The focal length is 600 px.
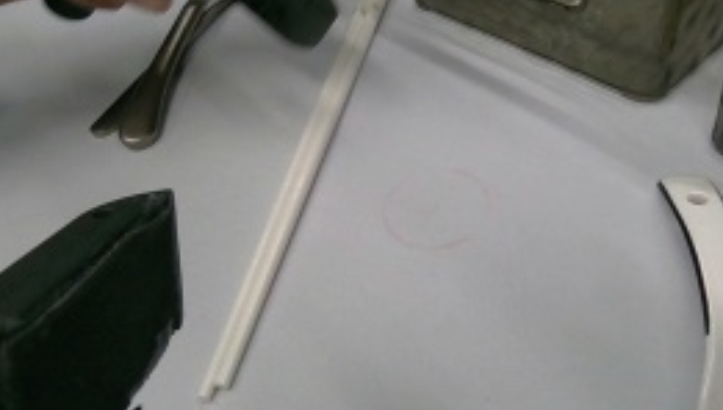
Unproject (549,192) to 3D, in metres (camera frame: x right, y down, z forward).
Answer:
(0.069, -0.005, 0.216)

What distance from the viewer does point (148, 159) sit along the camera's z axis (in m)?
0.28

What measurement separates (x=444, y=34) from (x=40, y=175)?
0.21m

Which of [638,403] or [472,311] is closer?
[638,403]

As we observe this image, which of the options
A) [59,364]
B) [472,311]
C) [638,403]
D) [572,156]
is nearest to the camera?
[59,364]

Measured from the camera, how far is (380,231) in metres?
0.22

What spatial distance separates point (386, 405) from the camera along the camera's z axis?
17.7 cm

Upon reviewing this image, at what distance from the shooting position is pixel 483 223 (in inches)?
8.41

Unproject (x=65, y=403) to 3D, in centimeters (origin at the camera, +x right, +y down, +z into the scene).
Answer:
(-3.1, 2.0, 6.6)

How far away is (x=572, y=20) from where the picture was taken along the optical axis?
0.784 ft

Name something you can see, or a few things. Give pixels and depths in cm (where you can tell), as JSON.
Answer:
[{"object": "chopsticks", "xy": [292, 189], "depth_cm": 24.6}, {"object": "faint red ring", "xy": [436, 209]}]

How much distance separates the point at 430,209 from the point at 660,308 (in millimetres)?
84

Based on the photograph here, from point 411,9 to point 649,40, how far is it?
0.14 metres

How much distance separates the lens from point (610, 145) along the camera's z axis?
0.735ft

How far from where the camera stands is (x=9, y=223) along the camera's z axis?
27.1 cm

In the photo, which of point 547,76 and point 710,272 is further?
point 547,76

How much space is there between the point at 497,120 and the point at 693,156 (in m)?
0.08

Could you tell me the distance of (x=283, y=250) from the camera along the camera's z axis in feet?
0.74
